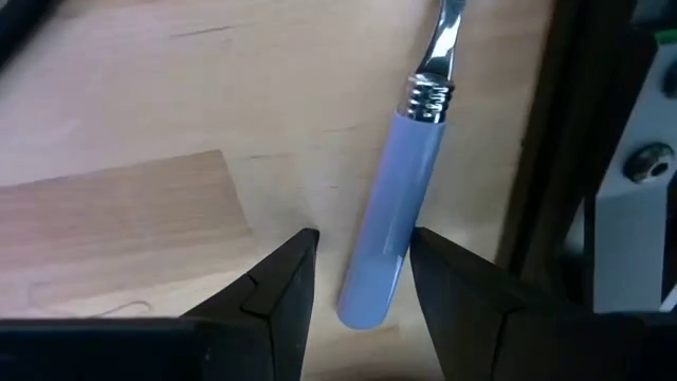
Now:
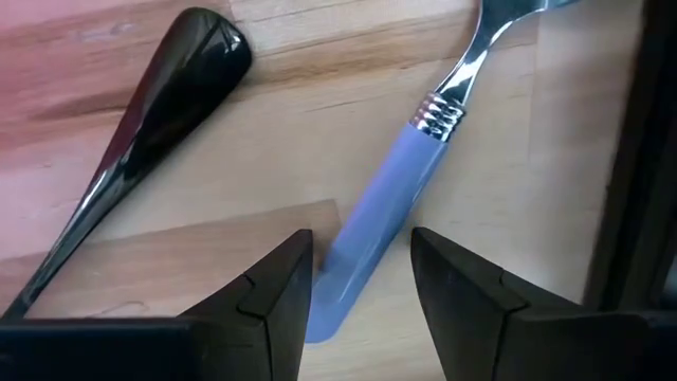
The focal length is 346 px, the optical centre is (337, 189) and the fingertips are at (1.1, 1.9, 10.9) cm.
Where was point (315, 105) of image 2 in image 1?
[182, 29]
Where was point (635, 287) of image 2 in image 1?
[540, 248]
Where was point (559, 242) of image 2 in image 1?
[474, 202]
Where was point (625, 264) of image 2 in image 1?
[534, 224]
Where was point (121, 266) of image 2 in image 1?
out of view
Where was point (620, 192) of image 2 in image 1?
[532, 145]
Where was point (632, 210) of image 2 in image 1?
[543, 166]
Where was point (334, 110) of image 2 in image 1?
[208, 37]
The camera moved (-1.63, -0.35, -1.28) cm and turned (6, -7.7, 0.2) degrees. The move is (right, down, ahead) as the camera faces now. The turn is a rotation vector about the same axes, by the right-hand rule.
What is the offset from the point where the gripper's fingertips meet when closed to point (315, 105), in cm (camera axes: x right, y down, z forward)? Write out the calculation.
Same point in image 1: (182, 29)
Lens distortion: small
Without the rotation = (182, 29) rotated by (-6, 7.7, -0.2) degrees = (239, 78)
Shift in x = 239 - 315 = -76 px
Pixels from centre = 239 - 337 = -98 px
Depth = (focal length * move right - pixels from centre * move ahead) / shift = (346 * (-1.63) - (-98) * (-1.28)) / (-76) = (-563.98 - 125.44) / (-76) = -689.42 / (-76) = 9.1 cm
Right of the camera = (x - centre x) * depth / focal length = (315 - 337) * 9.1 / 346 = -0.6 cm
Down from the camera = (y - centre y) * depth / focal length = (105 - 189) * 9.1 / 346 = -2.2 cm
From the fingertips = (right, down, depth) - fingertips = (-0.6, -2.2, 9.1) - (1.1, 1.9, 10.9) = (-1.7, -4.1, -1.8) cm
Is that point where the fingertips would close? no
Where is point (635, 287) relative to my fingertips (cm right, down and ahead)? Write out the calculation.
Same point in image 1: (540, 248)
Lens distortion: small
Without the rotation = (540, 248) rotated by (-6, 7.7, -0.2) degrees = (615, 293)
Shift in x = 615 - 635 = -20 px
Pixels from centre = 615 - 337 = 278 px
Depth = (focal length * move right - pixels from centre * move ahead) / shift = (346 * (-1.63) - 278 * (-1.28)) / (-20) = (-563.98 - (-355.84)) / (-20) = -208.14 / (-20) = 10.4 cm
Right of the camera ≈ 9.1 cm
Down from the camera ≈ 3.0 cm
From the fingertips = (right, down, depth) - fingertips = (9.1, 3.0, 10.4) - (1.1, 1.9, 10.9) = (8.0, 1.1, -0.5) cm
Is that point where the fingertips would close? no
